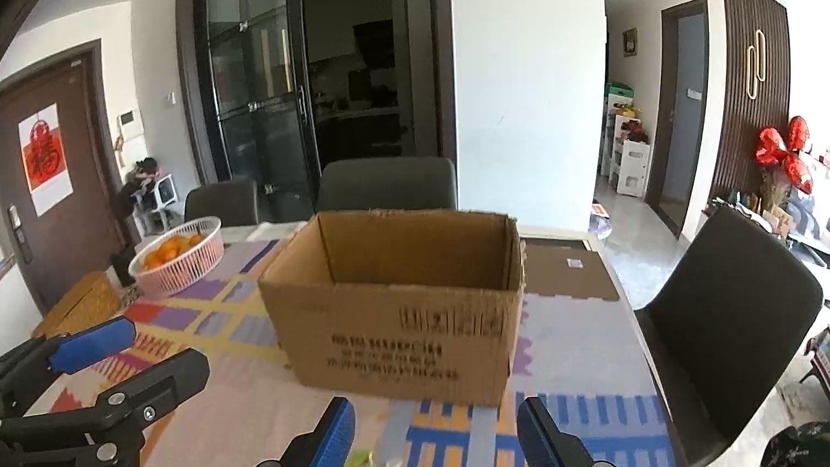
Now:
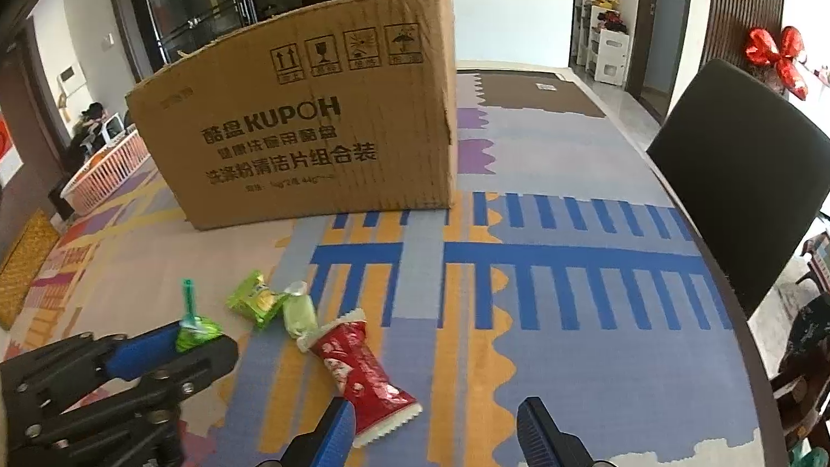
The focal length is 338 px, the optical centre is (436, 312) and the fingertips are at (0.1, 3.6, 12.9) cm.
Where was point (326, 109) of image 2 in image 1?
[432, 349]
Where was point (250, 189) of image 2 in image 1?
[361, 376]
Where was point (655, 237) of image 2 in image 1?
[636, 424]
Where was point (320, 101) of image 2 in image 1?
[429, 344]
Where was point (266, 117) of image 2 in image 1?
[386, 342]
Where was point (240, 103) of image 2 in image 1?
[368, 330]
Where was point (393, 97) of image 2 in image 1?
[478, 352]
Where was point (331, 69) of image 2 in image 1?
[441, 330]
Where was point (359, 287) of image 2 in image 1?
[442, 464]
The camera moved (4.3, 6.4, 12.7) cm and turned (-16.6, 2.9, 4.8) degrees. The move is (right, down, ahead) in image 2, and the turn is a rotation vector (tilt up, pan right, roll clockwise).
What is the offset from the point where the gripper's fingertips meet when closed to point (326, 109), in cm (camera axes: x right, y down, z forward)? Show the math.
Same point in image 1: (432, 349)
Lens distortion: too large to triangulate
Depth by eye ≈ 15.9 cm
Right of the camera ≈ -6.2 cm
Down from the camera ≈ -11.5 cm
From the fingertips = (right, down, depth) - fingertips = (-6.2, -11.5, 15.9) - (0.1, 3.6, 12.9) = (-6.3, -15.1, 3.0) cm
Is that point where the fingertips would close? no
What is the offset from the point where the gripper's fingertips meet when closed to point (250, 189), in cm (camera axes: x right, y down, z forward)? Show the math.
Same point in image 1: (361, 376)
Lens distortion: too large to triangulate
Depth by eye ≈ 20.8 cm
Right of the camera ≈ -13.6 cm
Down from the camera ≈ -9.0 cm
From the fingertips = (right, down, depth) - fingertips = (-13.6, -9.0, 20.8) - (0.1, 3.6, 12.9) = (-13.7, -12.6, 7.9) cm
Is that point where the fingertips would close? no
